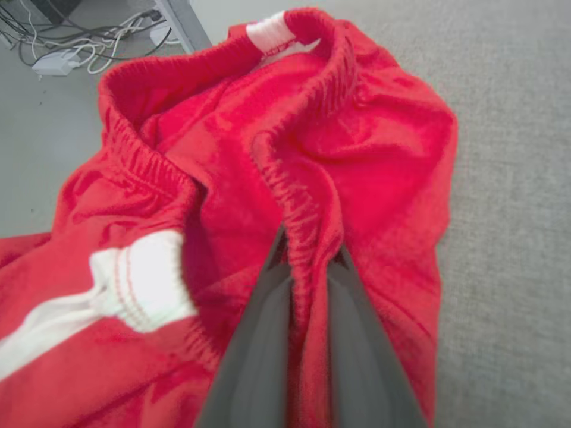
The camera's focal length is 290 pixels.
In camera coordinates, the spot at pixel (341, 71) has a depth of 11.8 cm.
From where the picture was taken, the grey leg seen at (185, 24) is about 64.9 cm away.
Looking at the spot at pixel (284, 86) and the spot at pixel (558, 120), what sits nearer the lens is the spot at pixel (558, 120).
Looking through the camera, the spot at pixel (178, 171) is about 11.8 cm away.
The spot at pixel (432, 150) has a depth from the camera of 10.6 cm.
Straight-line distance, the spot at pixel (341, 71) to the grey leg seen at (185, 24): 68.9 cm.
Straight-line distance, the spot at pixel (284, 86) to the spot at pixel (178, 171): 6.4 cm.
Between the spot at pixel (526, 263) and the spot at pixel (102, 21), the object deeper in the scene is the spot at pixel (102, 21).
